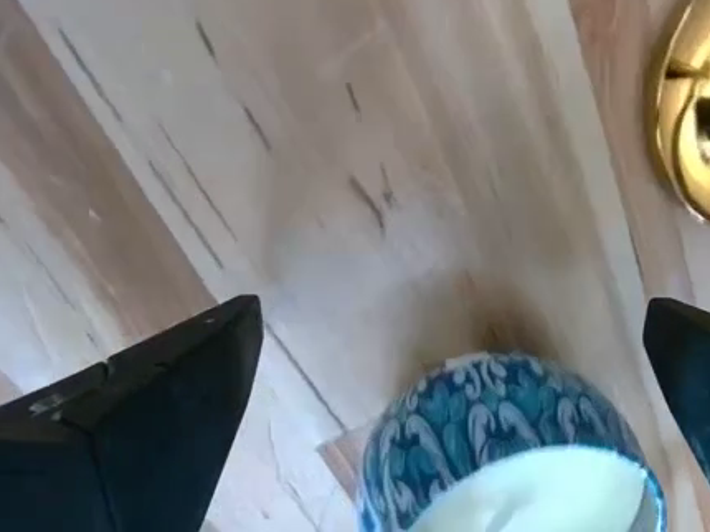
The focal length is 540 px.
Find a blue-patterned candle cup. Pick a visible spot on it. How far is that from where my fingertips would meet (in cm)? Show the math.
Where the fingertips would meet: pixel (459, 333), depth ≈ 11.0 cm
Blue-patterned candle cup: pixel (502, 451), depth ≈ 9.4 cm
Forward = object depth - fingertip depth = 9.4 - 11.0 = -1.6 cm
Right of the fingertips ≈ 0.6 cm
Down from the fingertips ≈ 1.8 cm
Total distance = √(forward² + right² + down²) = √((-1.6)² + 0.6² + 1.8²) = 2.5 cm
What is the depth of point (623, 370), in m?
0.135
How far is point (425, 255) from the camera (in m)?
0.114
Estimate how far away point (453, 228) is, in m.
0.113
